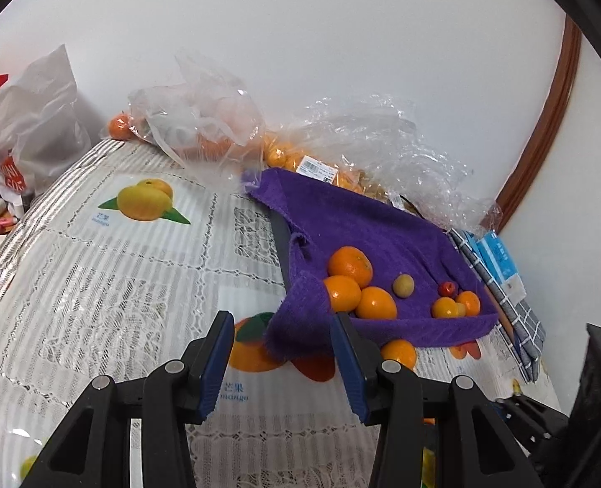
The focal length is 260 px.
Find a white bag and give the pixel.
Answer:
(35, 121)

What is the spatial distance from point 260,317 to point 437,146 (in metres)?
0.559

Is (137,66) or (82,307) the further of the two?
(137,66)

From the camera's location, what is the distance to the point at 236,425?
0.112m

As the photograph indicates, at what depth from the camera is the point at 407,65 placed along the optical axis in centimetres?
38.4

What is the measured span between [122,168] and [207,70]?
14.2 cm

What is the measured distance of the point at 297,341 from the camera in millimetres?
150

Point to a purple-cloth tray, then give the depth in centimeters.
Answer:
(369, 221), 37.2 centimeters

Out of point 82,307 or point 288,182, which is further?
point 288,182

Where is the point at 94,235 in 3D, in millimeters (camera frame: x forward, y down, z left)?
(156, -9, 162)

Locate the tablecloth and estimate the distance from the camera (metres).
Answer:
(78, 296), 0.117 metres

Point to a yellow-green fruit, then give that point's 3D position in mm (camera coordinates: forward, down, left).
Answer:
(403, 286), at (252, 43, -108)

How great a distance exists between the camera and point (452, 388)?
6.5cm

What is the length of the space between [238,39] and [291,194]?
296 mm

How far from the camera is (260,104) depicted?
0.399 metres

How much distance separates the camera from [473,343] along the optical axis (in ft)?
0.889

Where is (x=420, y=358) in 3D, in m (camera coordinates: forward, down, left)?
(0.212, 0.109, -0.118)

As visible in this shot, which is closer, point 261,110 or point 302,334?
point 302,334

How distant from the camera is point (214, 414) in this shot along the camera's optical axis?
0.112 m

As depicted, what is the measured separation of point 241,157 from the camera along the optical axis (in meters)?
0.243

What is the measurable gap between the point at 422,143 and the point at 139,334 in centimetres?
58.6
